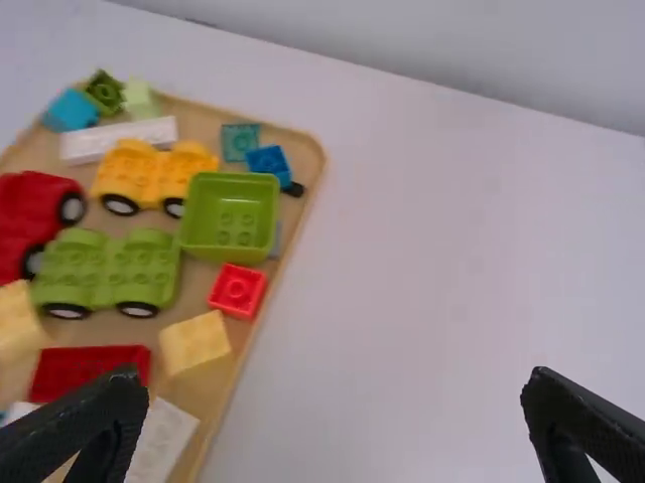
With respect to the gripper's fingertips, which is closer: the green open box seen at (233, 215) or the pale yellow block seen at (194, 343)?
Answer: The pale yellow block
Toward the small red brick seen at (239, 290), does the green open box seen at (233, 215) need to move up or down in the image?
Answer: Down
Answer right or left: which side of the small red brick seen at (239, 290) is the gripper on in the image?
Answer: Right
